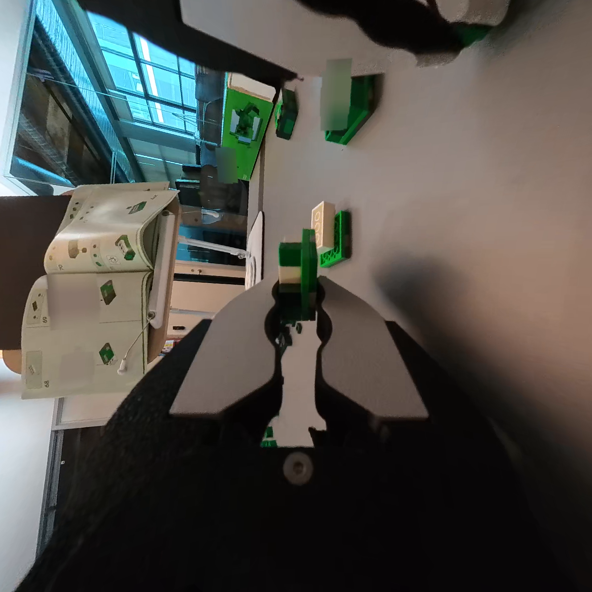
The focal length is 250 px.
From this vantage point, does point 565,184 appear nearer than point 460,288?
Yes

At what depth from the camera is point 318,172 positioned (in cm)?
22.1

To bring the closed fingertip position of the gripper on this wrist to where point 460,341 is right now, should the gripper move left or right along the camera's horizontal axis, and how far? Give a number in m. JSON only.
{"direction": "right", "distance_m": 0.059}

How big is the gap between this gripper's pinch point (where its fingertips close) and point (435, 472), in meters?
0.107

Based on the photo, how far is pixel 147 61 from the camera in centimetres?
424.6

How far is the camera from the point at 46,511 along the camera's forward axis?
9.470 ft

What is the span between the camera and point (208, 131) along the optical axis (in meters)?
3.373

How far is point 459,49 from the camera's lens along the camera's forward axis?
8.3cm

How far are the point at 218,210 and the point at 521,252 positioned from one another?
3.814m

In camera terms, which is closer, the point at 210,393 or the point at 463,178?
the point at 210,393

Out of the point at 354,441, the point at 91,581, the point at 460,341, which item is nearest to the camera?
the point at 91,581

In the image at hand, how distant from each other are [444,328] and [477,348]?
0.014 metres

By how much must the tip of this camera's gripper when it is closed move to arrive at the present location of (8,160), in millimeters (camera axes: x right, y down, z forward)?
(-2434, -1142, 1960)

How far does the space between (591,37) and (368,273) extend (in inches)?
3.99

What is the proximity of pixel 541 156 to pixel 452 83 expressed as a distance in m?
0.054

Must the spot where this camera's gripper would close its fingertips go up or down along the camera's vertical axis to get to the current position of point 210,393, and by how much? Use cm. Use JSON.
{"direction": "down", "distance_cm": 3.6}

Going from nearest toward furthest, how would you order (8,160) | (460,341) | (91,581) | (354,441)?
1. (91,581)
2. (354,441)
3. (460,341)
4. (8,160)

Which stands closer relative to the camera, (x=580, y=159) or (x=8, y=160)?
(x=580, y=159)

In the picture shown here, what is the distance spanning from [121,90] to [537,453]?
6937 mm

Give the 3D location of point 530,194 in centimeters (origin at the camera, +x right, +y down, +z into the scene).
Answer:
(6.8, -2.9, 7.2)

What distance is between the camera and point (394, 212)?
126mm

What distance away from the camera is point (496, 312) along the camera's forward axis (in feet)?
0.259

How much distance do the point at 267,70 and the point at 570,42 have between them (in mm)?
89

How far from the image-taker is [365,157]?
0.503 feet

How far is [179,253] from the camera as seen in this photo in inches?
146.84

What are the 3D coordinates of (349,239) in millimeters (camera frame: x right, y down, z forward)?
(36, -37, 166)

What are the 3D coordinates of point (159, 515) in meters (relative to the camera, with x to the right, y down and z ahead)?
(-0.024, 0.038, 0.043)
